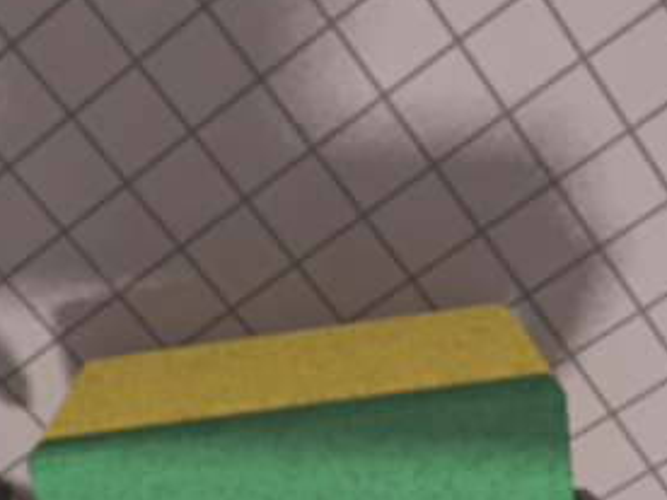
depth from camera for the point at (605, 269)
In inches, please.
Somewhere near 6.6 inches.
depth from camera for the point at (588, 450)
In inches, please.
Somewhere near 7.1 inches.
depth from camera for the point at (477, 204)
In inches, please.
Somewhere near 6.3 inches.
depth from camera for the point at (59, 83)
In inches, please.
Somewhere near 5.9 inches.
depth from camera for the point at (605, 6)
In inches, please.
Somewhere near 5.9 inches.
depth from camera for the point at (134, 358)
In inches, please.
Somewhere near 6.4 inches.
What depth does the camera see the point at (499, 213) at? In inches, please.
Close to 6.4 inches.
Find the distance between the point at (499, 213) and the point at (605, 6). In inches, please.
My estimate is 1.8 inches.
